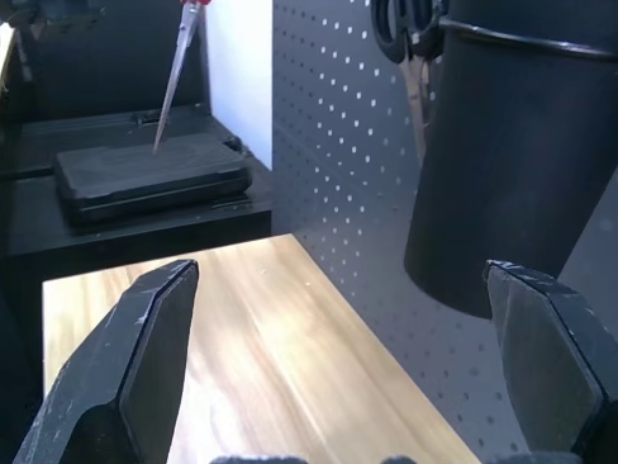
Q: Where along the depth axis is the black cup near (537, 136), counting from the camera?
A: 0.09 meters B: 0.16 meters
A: B: 0.16 meters
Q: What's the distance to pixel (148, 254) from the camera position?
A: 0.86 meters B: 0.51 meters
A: A: 0.86 meters
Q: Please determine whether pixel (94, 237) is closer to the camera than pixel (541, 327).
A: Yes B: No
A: B: No
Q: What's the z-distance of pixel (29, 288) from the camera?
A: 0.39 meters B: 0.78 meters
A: B: 0.78 meters
